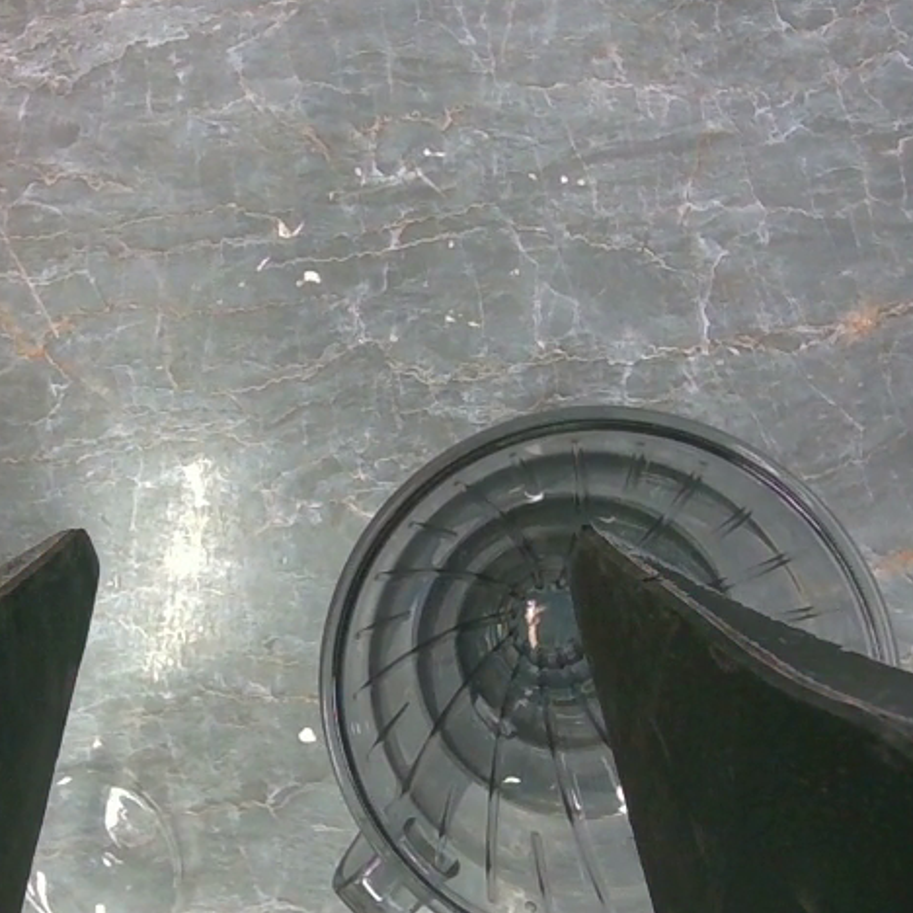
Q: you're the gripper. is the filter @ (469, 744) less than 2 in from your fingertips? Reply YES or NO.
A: NO
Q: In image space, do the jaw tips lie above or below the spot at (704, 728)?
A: above
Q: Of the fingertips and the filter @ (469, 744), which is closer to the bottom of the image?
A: the filter @ (469, 744)
